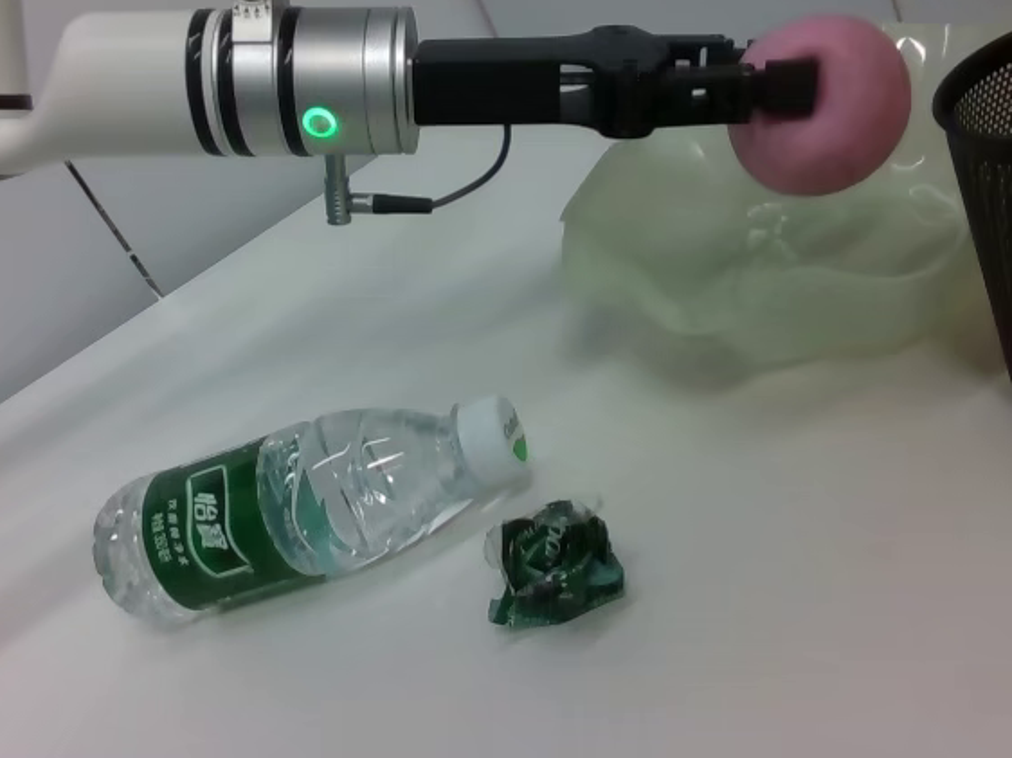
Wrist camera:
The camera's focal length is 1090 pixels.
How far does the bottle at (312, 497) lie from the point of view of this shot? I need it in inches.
16.2 in
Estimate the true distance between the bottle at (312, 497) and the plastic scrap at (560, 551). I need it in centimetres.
10.3 cm
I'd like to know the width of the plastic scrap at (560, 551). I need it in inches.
1.5 in
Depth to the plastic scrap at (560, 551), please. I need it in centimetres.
35.9 cm
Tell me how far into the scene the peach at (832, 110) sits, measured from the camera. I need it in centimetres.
37.2 cm
